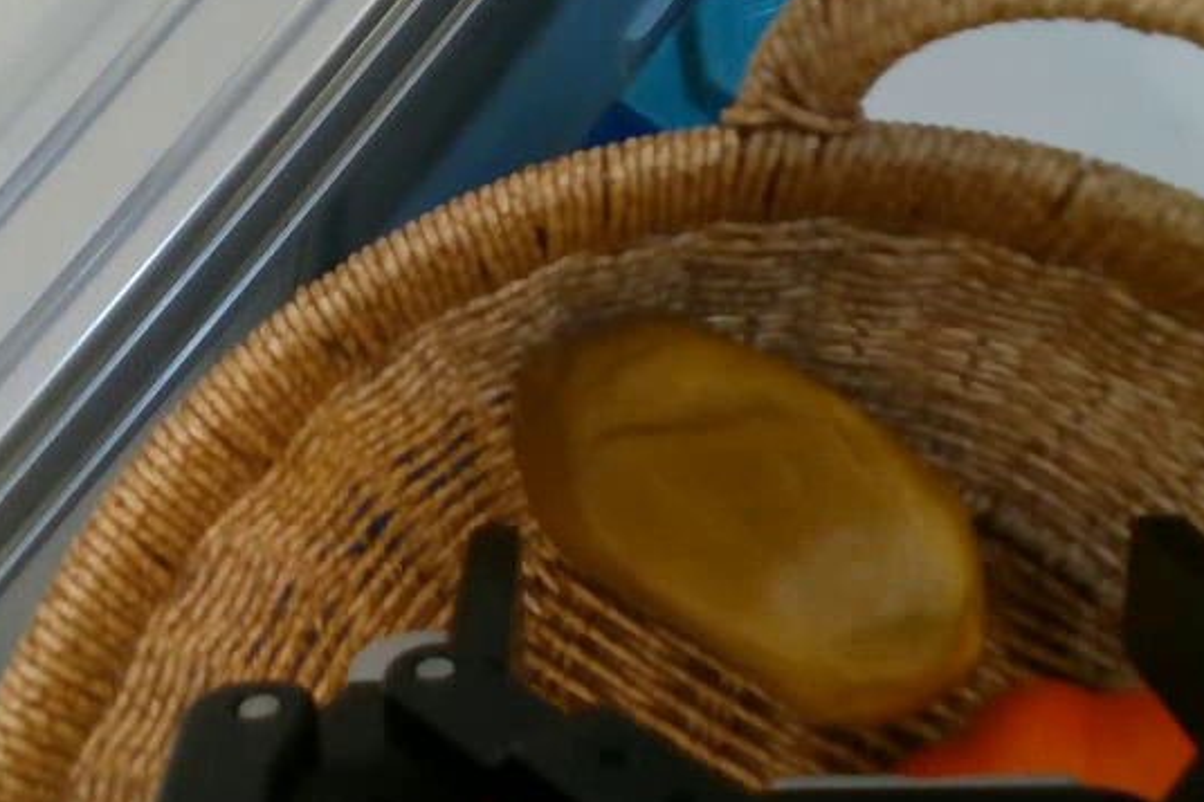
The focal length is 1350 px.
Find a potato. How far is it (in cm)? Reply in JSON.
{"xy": [744, 522], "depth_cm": 21.8}
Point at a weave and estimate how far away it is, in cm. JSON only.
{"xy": [293, 441], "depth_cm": 23.8}
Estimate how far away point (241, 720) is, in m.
0.120
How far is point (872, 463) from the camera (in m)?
0.219
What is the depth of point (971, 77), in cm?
32.6
